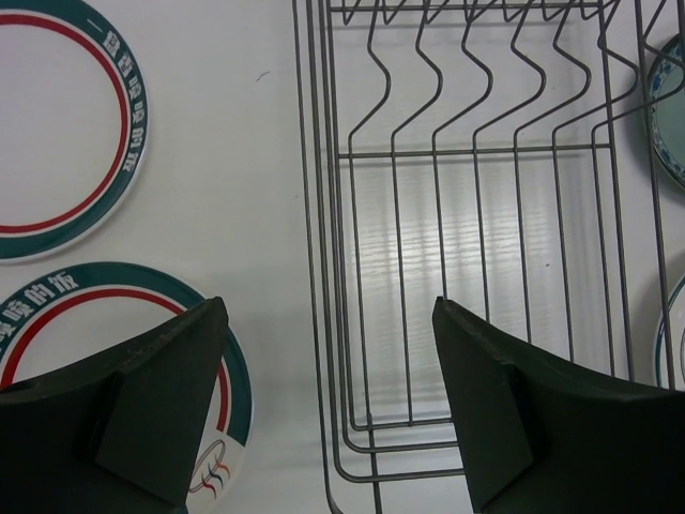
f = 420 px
How far away from the viewer does the spot at (x=430, y=85) sit? Answer in mm. Return JSON.
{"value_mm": 323}
How far does the camera sit from the spot at (x=154, y=478)? Answer in mm. Return JSON.
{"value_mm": 94}
Depth estimate for the spot at (x=309, y=485), please. Answer in mm. Return JSON.
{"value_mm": 302}
how far away is the spot at (x=547, y=315) from the camera in this shot
Answer in mm. Return JSON.
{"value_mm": 319}
What is the distance between the camera and the spot at (x=398, y=252)? Answer in mm. Return JSON.
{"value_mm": 314}
What depth does the camera see the spot at (x=259, y=174) at? Answer in mm. Return JSON.
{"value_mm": 310}
Depth estimate for the spot at (x=416, y=175), please. Answer in mm. Return JSON.
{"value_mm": 319}
What's the length of the vector from the spot at (x=430, y=85) to the spot at (x=547, y=315)? Answer in mm. Return JSON.
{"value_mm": 198}
